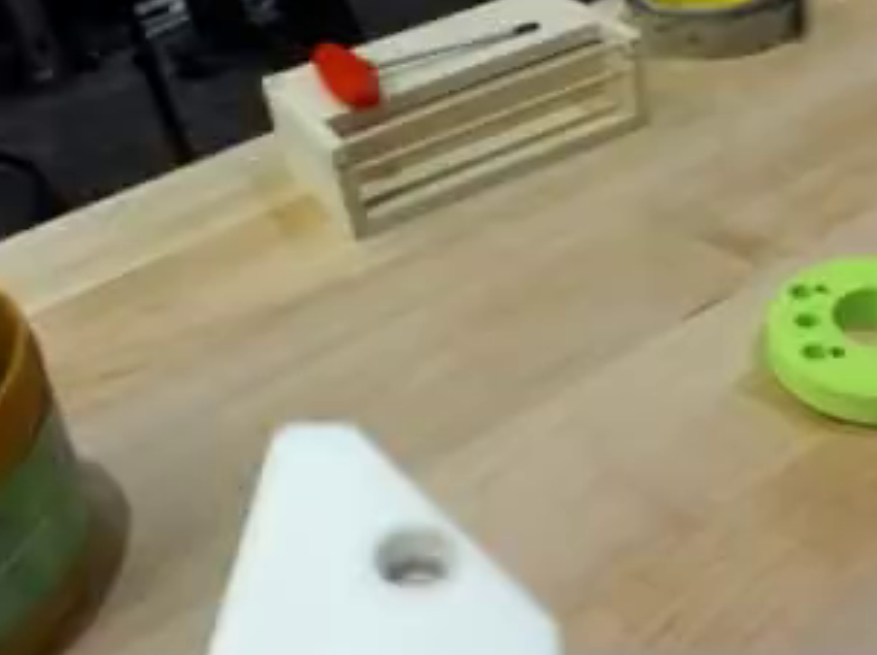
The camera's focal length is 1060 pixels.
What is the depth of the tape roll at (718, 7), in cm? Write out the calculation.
Actual size ~ 10.6 cm
Edge pixels: (630, 7), (802, 7)
Size in the image = 802 - 630 = 172 px
Distance from the camera = focal length * actual size / size in the image = 1060 * 10.6 / 172 = 65.3 cm
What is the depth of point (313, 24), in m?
1.568
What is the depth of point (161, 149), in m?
2.622
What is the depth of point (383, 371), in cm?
45.9
